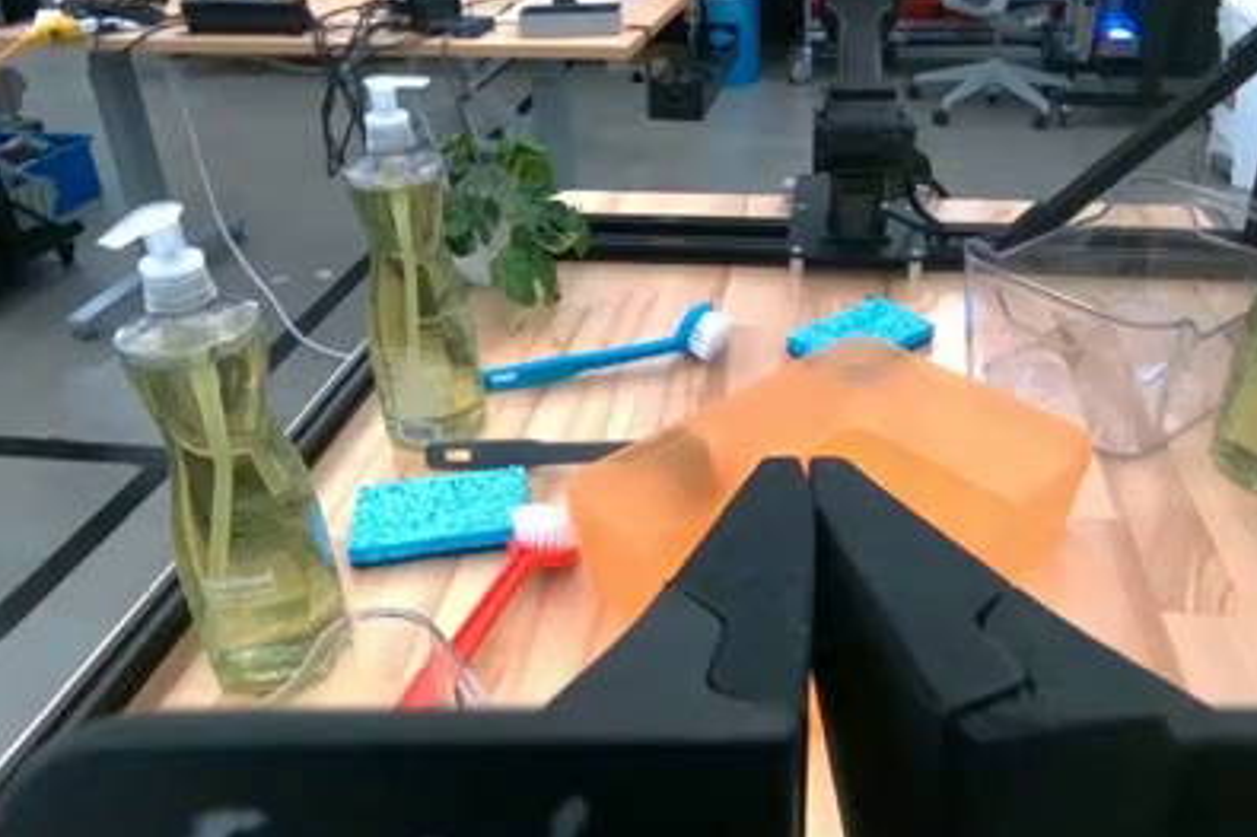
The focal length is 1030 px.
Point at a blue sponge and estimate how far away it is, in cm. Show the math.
Pixel: (437, 513)
Edge pixels: (350, 527), (520, 504)
Span in pixels = √((520 − 350)² + (527 − 504)²) = 172 px
Physical span ≈ 10.1 cm
Depth = focal length × physical span ÷ span in pixels = 1030 × 10.1 ÷ 172 = 60.5 cm
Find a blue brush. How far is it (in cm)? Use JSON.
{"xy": [698, 338], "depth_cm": 78.7}
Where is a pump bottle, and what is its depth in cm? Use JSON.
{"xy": [252, 552], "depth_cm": 48.4}
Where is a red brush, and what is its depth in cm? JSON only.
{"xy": [542, 533], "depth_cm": 57.6}
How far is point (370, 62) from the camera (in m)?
2.236
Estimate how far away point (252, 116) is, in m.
4.224
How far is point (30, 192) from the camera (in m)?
2.942
